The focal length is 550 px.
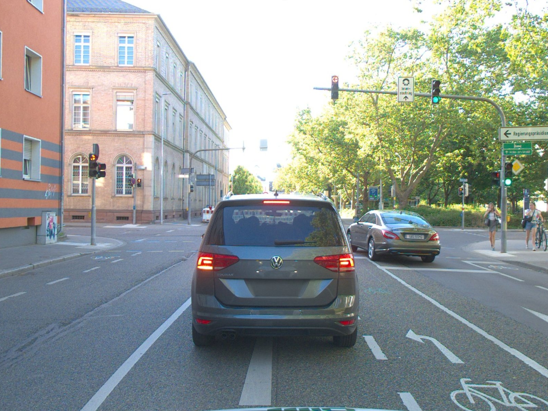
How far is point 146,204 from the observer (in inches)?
1490

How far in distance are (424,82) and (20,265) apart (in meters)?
31.1

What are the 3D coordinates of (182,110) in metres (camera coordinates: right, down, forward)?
(-8.12, -7.99, 48.88)

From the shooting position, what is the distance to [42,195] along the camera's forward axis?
757 inches

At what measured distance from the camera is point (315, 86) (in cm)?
2035

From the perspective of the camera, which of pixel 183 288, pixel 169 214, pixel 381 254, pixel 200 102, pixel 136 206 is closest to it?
pixel 183 288

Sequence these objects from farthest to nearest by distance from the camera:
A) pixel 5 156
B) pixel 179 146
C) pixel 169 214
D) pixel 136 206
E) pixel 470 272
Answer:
pixel 179 146, pixel 169 214, pixel 136 206, pixel 5 156, pixel 470 272

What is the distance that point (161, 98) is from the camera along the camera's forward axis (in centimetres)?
4062

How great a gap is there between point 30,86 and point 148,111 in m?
18.8

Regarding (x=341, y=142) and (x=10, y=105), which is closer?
(x=10, y=105)

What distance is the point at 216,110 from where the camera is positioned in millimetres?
71640

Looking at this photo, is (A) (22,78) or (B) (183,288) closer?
(B) (183,288)

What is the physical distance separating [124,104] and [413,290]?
32.2 metres

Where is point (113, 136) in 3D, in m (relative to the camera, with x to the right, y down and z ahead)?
(-10.97, -4.51, 37.92)

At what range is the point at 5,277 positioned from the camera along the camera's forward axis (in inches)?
469

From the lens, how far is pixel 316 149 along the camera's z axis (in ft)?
218

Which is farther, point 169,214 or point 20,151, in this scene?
point 169,214

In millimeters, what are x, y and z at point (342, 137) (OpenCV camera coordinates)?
(7291, -6894, 58788)

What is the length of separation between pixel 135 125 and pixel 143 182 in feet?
12.2

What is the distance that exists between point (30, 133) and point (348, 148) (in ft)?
151

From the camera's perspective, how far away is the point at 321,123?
6347cm

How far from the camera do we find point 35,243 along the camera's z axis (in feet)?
62.8

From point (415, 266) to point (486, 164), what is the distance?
3705cm
